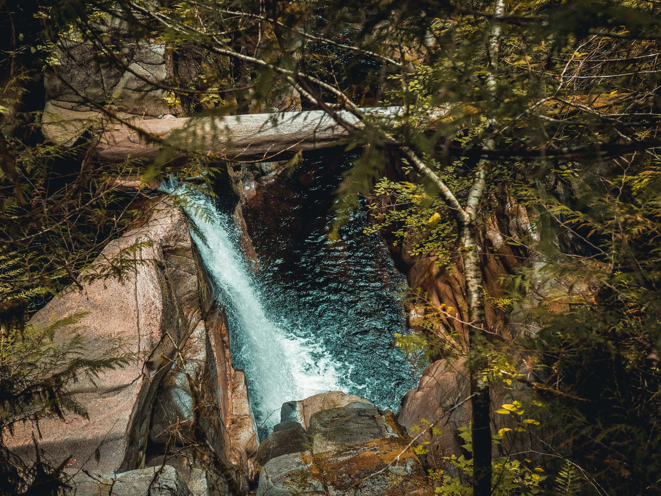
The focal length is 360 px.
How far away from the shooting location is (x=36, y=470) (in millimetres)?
2428

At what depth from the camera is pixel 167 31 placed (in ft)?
5.93

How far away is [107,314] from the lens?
13.8 feet

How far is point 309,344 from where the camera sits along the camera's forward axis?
25.9 feet

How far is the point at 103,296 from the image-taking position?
4332mm

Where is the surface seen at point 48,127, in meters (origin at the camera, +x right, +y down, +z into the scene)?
(-4.84, -2.07, 6.18)

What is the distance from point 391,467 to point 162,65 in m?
7.43

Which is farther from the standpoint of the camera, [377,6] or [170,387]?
[170,387]

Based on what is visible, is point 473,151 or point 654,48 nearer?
point 473,151

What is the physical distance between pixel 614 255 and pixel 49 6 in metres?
4.08

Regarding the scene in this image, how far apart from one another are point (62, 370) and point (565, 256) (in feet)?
14.9

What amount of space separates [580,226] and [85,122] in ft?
12.2

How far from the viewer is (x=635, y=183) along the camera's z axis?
9.71ft

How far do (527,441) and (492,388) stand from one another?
1.97 ft

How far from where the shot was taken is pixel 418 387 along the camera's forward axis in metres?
5.97

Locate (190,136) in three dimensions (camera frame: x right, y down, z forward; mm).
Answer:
(-631, -504, 1627)

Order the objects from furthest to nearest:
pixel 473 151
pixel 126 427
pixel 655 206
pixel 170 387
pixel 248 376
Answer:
pixel 248 376, pixel 170 387, pixel 126 427, pixel 655 206, pixel 473 151

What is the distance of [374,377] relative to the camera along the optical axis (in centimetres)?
727

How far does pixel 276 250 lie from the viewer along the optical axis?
9.88m

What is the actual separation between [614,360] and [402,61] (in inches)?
97.4

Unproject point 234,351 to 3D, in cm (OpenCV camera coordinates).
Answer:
(-188, 204, 706)

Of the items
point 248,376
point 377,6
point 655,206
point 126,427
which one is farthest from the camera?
point 248,376

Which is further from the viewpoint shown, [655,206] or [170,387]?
[170,387]
